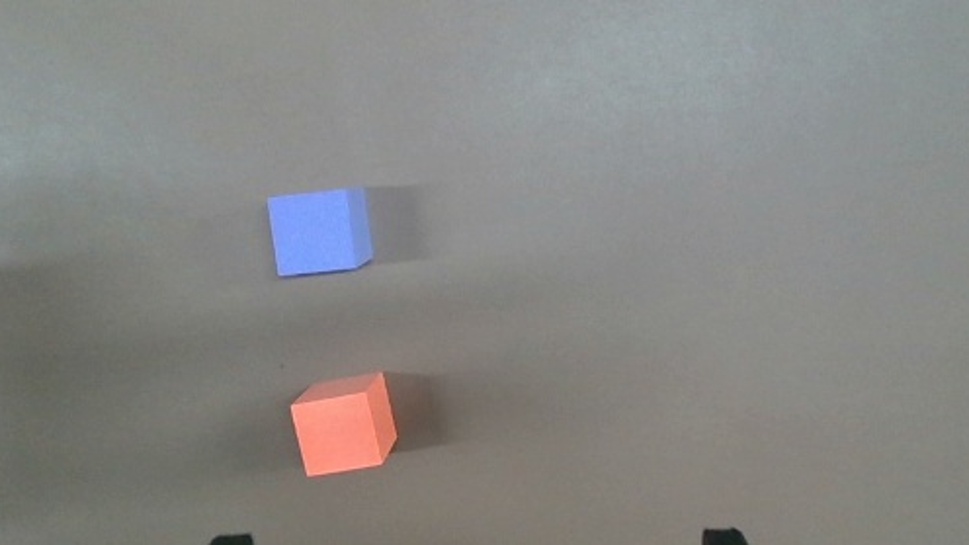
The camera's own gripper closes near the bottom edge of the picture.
- What's the straight-line gap from fingertip to the sky-blue block at [319, 227] in millimeters?
= 441
